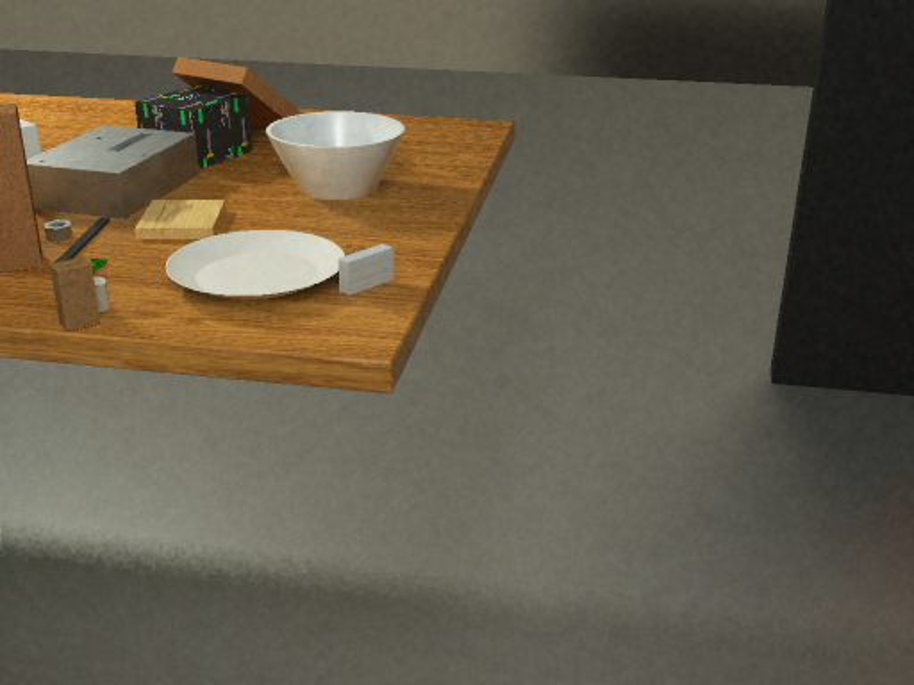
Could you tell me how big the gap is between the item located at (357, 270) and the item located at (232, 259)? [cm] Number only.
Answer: 0.5
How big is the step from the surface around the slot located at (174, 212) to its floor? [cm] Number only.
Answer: 0.4
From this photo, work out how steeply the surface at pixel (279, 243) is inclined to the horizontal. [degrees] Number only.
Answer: 28
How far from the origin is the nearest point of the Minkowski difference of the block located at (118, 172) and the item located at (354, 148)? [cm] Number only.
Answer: 10.4
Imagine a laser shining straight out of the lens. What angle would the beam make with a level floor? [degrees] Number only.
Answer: 26
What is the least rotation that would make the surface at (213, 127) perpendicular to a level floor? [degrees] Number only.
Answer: 0
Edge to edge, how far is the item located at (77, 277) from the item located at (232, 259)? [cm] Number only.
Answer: 7.7
